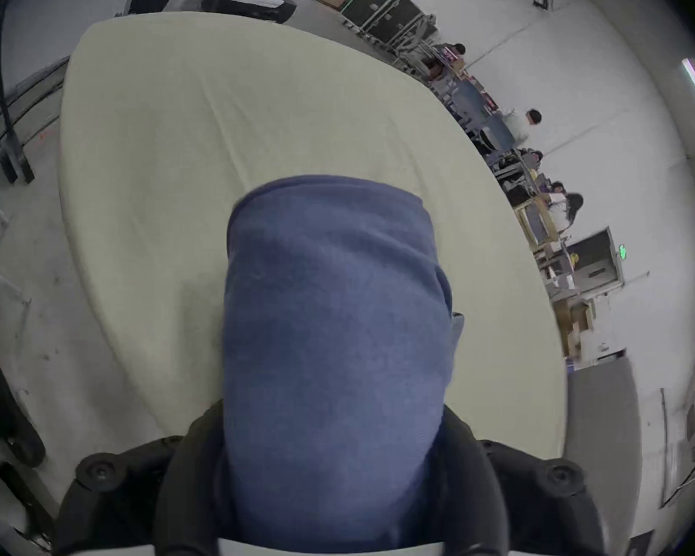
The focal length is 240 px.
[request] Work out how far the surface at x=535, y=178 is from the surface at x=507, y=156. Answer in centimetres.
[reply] About 58.8 cm, straight-line.
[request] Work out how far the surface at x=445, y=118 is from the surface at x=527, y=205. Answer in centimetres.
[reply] About 216.4 cm, straight-line.
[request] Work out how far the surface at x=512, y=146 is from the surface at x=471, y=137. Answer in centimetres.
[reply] About 59.1 cm, straight-line.
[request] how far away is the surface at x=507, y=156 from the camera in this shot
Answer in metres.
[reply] The depth is 2.684 m.
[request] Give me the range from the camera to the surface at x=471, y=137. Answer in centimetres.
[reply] 252.0 cm from the camera.
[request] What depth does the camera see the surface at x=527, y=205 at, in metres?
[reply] Looks like 2.250 m.
